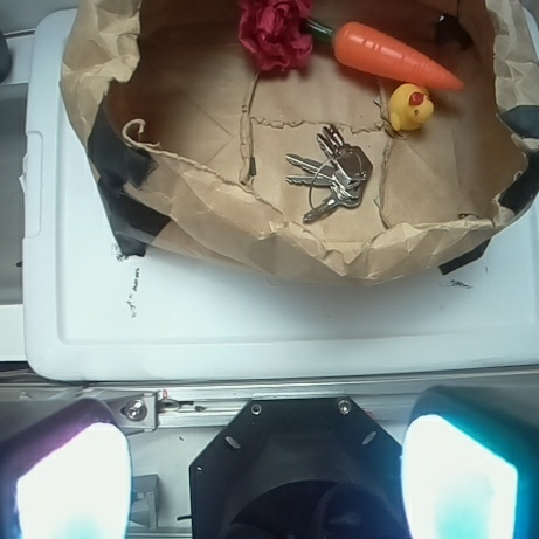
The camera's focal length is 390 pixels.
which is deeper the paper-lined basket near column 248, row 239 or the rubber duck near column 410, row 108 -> The rubber duck is more distant.
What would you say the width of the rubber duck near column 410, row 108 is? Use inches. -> The rubber duck near column 410, row 108: about 1.2 in.
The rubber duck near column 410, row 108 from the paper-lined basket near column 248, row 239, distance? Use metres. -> Approximately 0.178 m.
